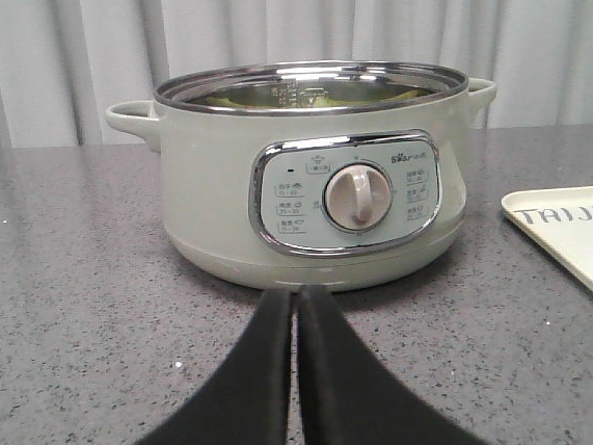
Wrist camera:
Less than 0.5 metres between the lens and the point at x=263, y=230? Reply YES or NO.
YES
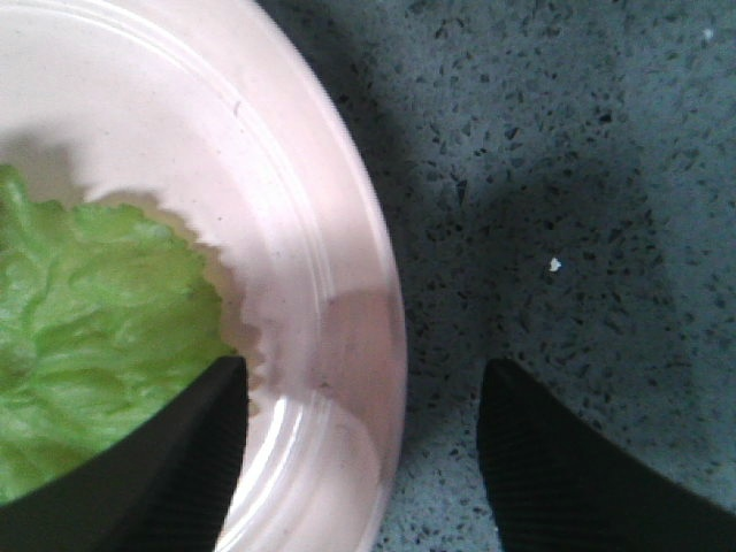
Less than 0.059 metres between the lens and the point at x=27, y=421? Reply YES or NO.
NO
